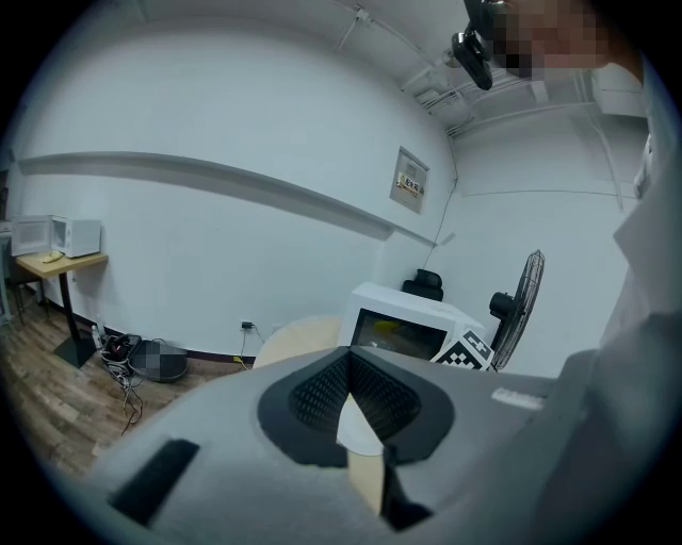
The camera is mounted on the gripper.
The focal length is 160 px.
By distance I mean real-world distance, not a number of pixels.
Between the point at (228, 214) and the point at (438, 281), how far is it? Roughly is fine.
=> roughly 1.94 meters
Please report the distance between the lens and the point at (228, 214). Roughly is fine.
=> roughly 0.91 meters
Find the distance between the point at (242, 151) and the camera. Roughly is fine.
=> roughly 0.74 meters
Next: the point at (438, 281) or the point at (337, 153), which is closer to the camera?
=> the point at (337, 153)
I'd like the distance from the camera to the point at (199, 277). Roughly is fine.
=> roughly 0.89 meters
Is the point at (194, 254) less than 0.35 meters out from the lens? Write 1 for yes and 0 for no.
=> 0
